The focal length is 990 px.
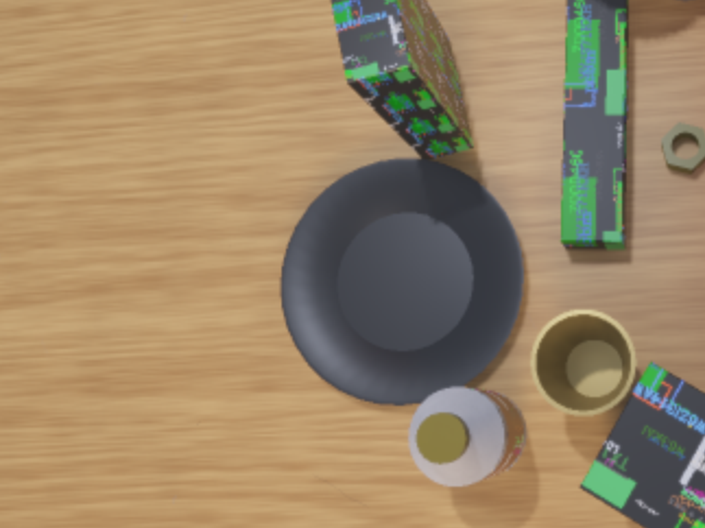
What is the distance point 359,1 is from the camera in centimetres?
59.8

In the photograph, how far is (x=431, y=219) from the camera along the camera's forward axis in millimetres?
755

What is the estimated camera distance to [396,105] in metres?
0.642

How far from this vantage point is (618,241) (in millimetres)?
676

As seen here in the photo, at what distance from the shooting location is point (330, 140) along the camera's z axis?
79.4cm
